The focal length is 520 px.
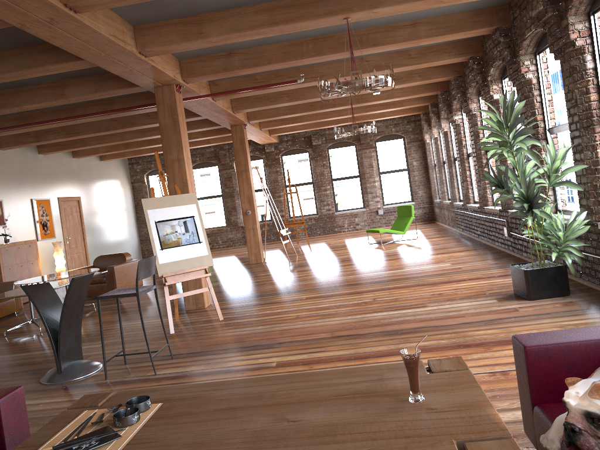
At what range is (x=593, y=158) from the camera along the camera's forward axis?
505cm

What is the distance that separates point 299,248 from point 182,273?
7627 mm

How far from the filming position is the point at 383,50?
6.95 meters

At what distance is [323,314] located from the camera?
5780mm

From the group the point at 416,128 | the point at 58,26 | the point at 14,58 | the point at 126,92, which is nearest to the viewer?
the point at 58,26

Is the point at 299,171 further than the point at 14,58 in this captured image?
Yes

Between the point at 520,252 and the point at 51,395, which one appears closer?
the point at 51,395

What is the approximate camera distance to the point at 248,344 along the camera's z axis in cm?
496

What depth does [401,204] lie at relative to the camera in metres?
15.9

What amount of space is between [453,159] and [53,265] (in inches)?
379

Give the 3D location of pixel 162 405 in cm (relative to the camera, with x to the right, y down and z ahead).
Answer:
(-58, 85, 217)

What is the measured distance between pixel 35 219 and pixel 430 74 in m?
8.89

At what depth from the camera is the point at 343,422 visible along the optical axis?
70.0 inches

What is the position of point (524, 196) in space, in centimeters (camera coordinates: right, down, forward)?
(219, -4, 506)

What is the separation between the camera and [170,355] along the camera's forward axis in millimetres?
4950

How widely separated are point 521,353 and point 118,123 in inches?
371

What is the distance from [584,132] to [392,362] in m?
3.06

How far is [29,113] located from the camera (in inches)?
347

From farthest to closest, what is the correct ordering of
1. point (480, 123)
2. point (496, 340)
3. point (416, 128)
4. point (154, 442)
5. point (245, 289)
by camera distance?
point (416, 128) → point (480, 123) → point (245, 289) → point (496, 340) → point (154, 442)

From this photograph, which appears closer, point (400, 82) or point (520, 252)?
point (520, 252)

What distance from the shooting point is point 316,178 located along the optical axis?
16.1 meters

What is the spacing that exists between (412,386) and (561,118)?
5180mm

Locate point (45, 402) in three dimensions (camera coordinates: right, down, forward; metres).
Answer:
(-2.02, 1.59, 4.11)
